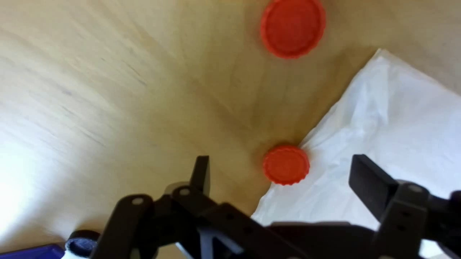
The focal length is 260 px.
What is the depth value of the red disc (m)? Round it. 0.18 m
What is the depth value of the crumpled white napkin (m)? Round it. 0.17 m
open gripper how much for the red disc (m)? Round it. 0.03 m
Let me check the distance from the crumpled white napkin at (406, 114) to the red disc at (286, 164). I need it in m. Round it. 0.08 m
